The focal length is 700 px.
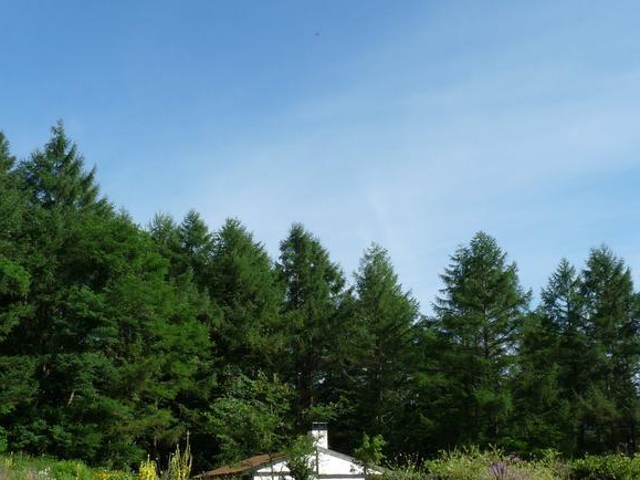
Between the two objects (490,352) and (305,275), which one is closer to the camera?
(490,352)

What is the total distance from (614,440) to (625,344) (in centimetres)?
429

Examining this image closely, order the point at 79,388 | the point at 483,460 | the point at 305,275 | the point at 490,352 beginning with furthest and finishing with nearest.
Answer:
the point at 305,275 → the point at 490,352 → the point at 79,388 → the point at 483,460

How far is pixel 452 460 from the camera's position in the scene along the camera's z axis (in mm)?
11991

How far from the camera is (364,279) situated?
36.8m

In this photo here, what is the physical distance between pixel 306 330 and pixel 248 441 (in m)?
11.0

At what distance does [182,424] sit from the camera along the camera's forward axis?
29.5 meters

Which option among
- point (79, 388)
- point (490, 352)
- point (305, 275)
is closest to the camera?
point (79, 388)

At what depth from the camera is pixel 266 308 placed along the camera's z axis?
33.6 metres

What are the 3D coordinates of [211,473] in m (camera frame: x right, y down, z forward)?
(-3.70, 8.00, 23.87)

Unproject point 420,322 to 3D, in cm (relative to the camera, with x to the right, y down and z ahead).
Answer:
(493, 406, 3437)

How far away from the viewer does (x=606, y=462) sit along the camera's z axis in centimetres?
1171

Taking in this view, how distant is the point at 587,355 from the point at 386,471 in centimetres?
2030

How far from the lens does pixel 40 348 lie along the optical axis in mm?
27742

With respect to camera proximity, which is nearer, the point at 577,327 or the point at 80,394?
the point at 80,394

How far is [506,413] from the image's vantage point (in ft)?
93.7

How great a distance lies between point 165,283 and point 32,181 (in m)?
8.64

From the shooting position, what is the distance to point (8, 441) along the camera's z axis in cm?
2484

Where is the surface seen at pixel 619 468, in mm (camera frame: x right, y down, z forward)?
(4730, 3612, 11021)

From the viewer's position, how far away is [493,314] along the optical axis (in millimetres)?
31019

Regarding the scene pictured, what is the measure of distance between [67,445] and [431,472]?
1711cm

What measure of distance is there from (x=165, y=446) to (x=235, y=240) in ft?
34.7

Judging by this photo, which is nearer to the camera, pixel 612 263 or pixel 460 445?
pixel 460 445
